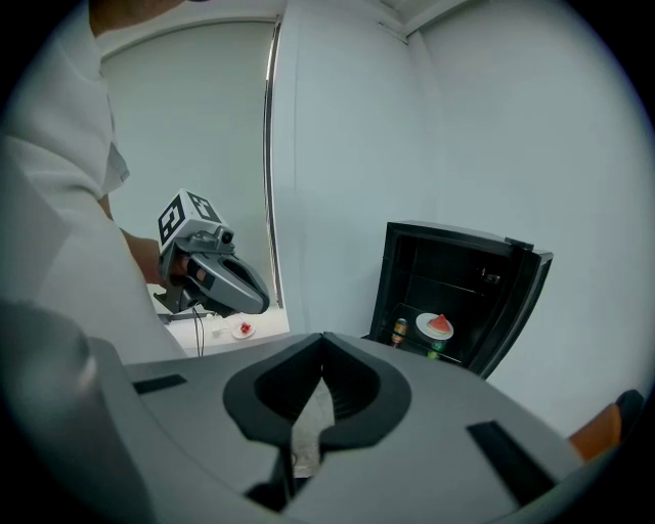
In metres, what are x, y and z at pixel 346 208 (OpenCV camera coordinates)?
(0.098, -0.272, 0.772)

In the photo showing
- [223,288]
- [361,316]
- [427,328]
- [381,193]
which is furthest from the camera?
[361,316]

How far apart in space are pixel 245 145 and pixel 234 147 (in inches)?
2.15

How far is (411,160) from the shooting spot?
0.822 metres

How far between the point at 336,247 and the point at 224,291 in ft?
2.315

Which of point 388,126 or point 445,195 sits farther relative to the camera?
point 445,195

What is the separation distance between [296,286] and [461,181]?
118.8 cm

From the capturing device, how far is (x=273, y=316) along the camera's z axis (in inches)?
39.19

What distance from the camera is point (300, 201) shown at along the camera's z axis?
67.2 centimetres

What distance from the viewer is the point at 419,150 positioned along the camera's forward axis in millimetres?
819

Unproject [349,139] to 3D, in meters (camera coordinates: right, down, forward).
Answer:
(0.110, -0.603, 0.651)

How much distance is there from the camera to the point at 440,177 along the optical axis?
88.0cm

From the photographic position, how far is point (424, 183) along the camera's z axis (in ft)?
3.022

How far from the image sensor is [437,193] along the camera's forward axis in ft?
3.124

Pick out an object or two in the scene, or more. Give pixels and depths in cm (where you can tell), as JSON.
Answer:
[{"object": "plate", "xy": [423, 323], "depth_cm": 52.8}, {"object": "fridge", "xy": [451, 282]}]

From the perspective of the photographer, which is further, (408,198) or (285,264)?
(408,198)

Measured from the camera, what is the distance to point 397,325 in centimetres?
67.9

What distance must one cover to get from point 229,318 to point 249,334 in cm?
23.3
